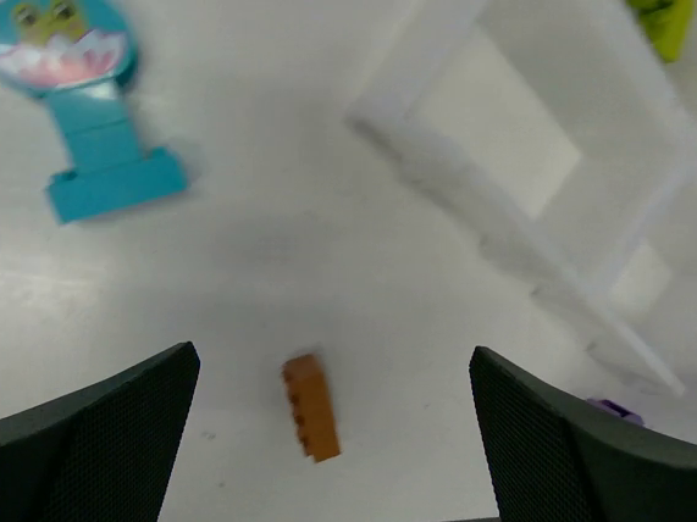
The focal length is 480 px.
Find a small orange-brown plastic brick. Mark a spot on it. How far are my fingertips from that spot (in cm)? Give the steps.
Where the fingertips would meet: at (332, 352), depth: about 14.9 cm
Small orange-brown plastic brick: at (310, 405), depth: about 30.4 cm
Ahead = object depth - fingertip depth = 30.4 - 14.9 = 15.5 cm
Right of the fingertips: about -2.0 cm
Down from the fingertips: about 5.2 cm
Total distance = sqrt(ahead^2 + right^2 + down^2) = sqrt(15.5^2 + (-2.0)^2 + 5.2^2) = 16.5 cm
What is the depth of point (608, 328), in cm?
32.3
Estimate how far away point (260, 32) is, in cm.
26.8
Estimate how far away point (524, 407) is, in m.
0.104
